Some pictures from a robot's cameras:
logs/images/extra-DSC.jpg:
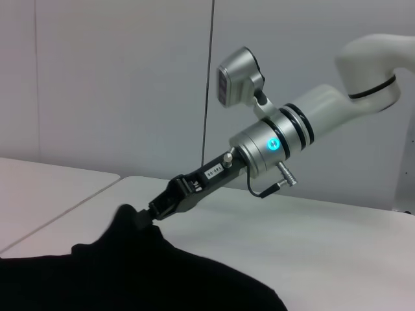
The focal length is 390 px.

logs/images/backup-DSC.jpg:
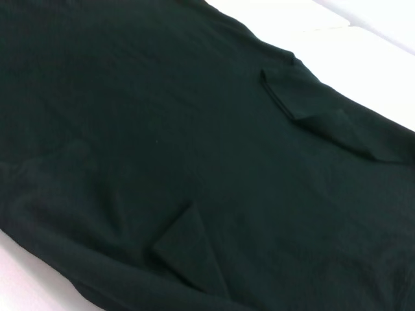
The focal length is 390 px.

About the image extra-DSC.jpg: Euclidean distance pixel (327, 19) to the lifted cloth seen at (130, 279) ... 579 mm.
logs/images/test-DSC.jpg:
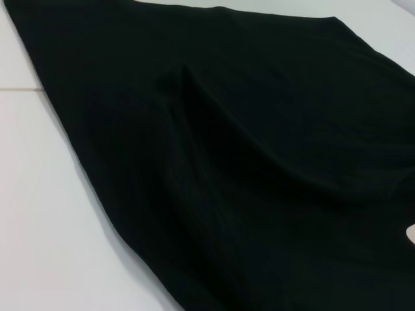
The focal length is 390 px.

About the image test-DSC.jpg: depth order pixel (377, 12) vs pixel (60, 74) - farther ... Pixel (377, 12).
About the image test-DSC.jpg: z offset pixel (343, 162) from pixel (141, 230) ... 127 mm.
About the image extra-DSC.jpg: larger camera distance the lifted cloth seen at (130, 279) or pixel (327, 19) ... Pixel (327, 19).
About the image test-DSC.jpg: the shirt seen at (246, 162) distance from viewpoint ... 317 mm.
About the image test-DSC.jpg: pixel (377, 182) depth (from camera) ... 351 mm.
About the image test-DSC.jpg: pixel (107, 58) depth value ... 367 mm.
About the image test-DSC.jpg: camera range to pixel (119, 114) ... 306 mm.
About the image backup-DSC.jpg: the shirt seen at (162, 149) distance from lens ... 355 mm.
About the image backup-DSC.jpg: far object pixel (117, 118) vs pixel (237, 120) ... Pixel (237, 120).
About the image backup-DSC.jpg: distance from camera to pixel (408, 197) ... 410 mm.
